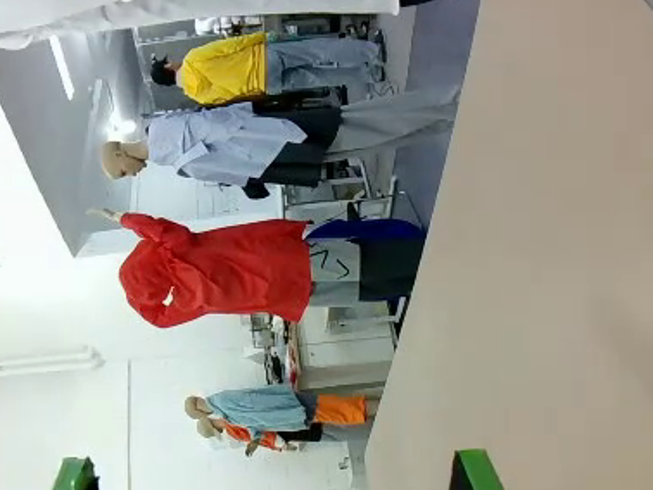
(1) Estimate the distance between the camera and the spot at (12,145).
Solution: about 3.26 m
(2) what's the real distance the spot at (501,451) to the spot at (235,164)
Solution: about 2.12 m
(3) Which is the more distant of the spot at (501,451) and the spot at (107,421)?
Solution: the spot at (107,421)
